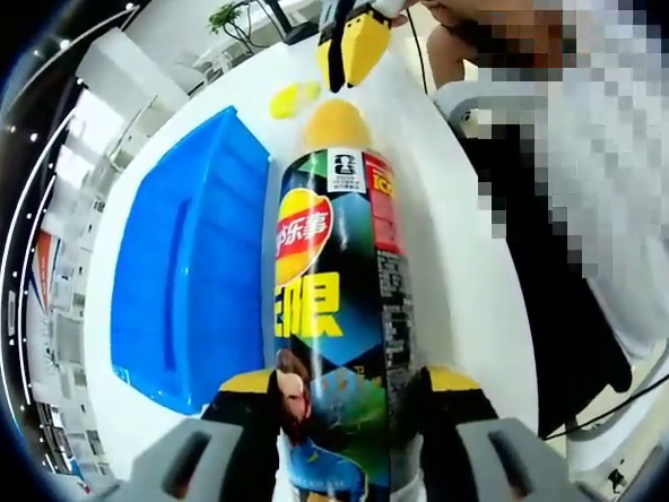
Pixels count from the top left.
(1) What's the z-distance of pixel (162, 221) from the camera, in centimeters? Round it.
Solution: 23 centimeters.
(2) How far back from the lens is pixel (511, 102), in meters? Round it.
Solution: 0.23 meters.
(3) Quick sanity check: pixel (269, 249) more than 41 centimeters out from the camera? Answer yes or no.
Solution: No.
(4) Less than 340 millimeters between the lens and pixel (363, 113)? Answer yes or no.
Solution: Yes.
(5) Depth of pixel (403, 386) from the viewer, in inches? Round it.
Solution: 3 inches.
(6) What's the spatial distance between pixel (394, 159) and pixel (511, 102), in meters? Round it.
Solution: 0.28 meters.
